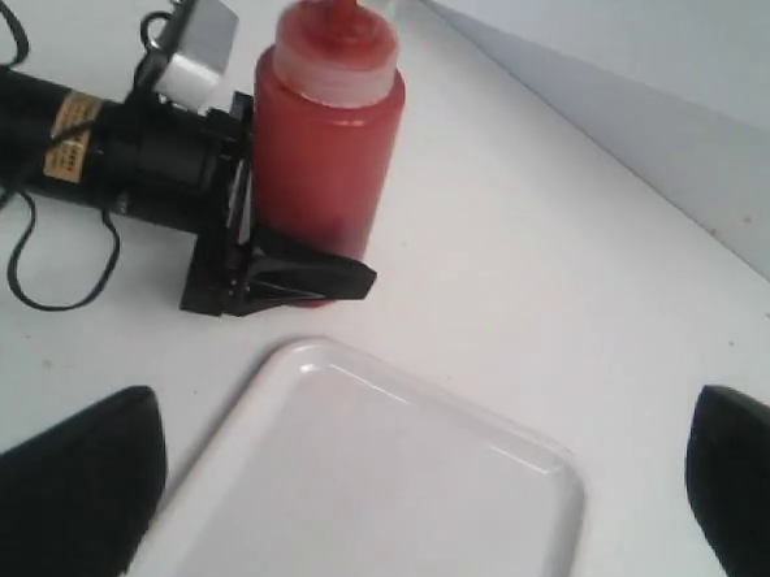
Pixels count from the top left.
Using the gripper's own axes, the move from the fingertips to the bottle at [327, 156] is 1.5 in left, 1.1 in up and 7.5 in forward.
